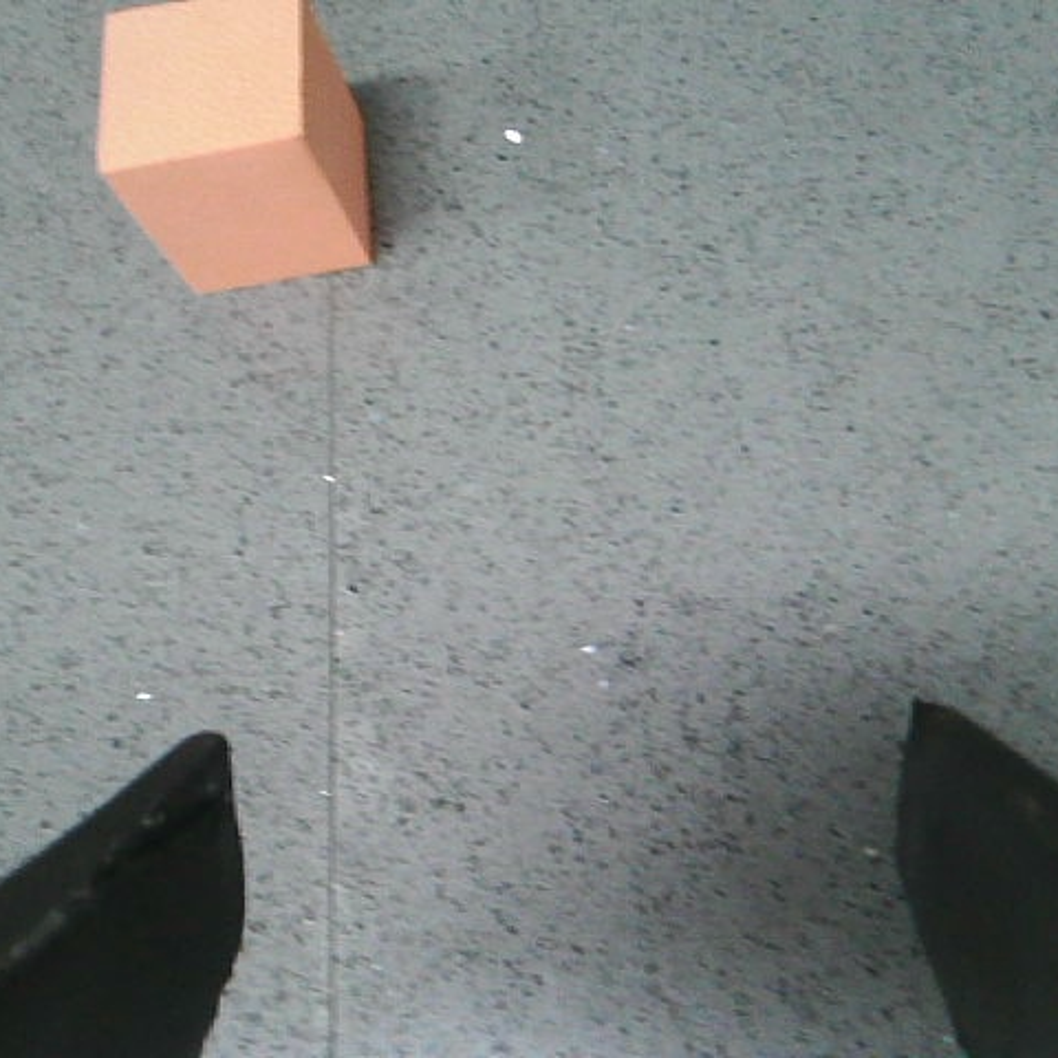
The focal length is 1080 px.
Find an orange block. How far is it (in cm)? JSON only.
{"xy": [230, 148], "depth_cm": 30.5}
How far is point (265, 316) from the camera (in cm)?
35.6
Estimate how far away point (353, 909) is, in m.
0.282
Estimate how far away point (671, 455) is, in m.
0.318
